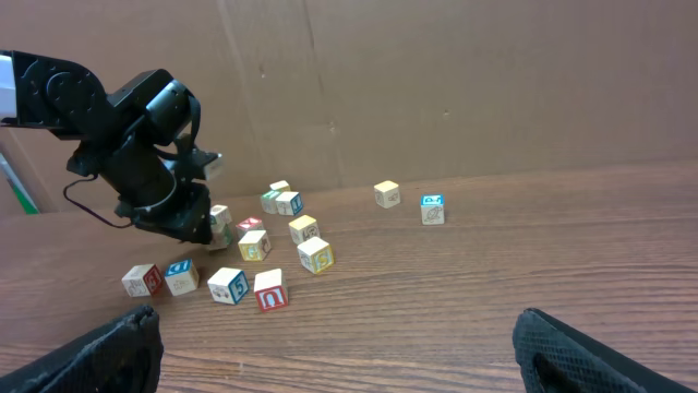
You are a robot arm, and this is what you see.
Does the blue-faced cube located at column 432, row 201 appear on the left or right relative to the tool tip? Answer in a sentence.
=> With the gripper as reference, the blue-faced cube located at column 432, row 201 sits to the right.
How far should the hand move laterally to line up with the cream cube located at column 316, row 254? Answer in a sentence.
=> Lining my fingers up with the cream cube located at column 316, row 254 takes a sideways move of 3.7 centimeters to the left.
How far is the cream cube located at column 316, row 254 beyond where the jaws currently end, along the gripper axis? Answer in a sentence.
=> The forward offset of the cream cube located at column 316, row 254 from the gripper's fingertips along the gripper's pointing direction is 28.5 centimeters.
